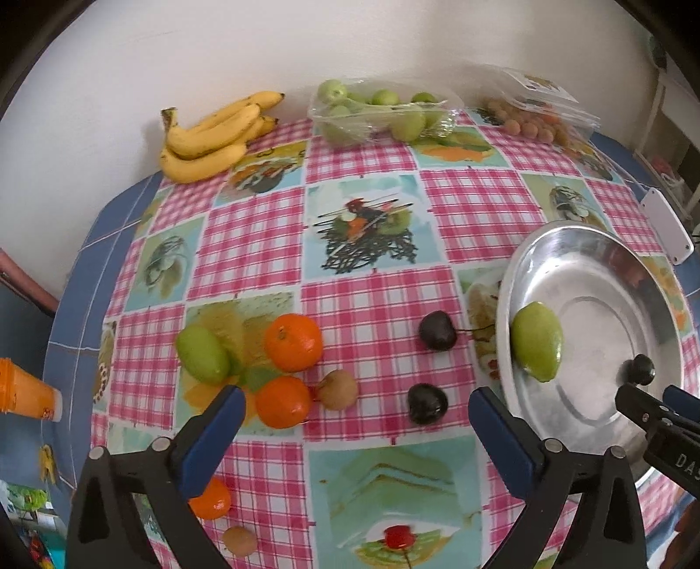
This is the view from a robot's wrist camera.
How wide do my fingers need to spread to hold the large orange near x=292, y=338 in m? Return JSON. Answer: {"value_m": 0.038}
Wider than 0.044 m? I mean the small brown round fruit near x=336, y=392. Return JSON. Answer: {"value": false}
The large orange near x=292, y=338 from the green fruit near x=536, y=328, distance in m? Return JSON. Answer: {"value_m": 0.155}
